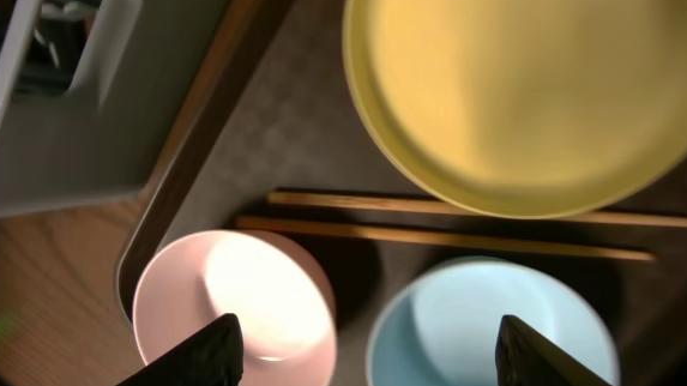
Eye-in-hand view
For the fingertips to be even with the wooden chopstick at (287, 225), the arm must advance 145 millimetres.
Relative to the gripper, the round yellow plate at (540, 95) is on the right.
For the fingers to line up with the wooden chopstick at (287, 225), the hand should shift 50 millimetres left.
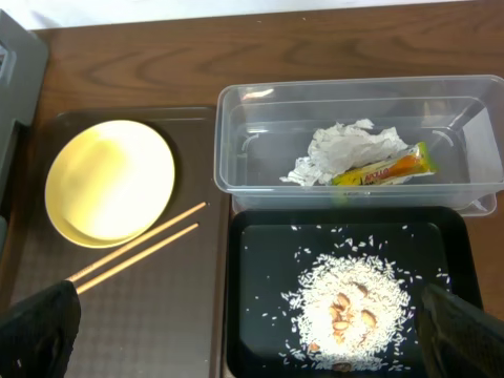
For the fingertips to be even with the white tissue, the arm must advance 351 millimetres.
Relative to the gripper, the white tissue is on the right.
For the fingers to line up with the black tray at (428, 246), the hand should shift 223 millimetres right.
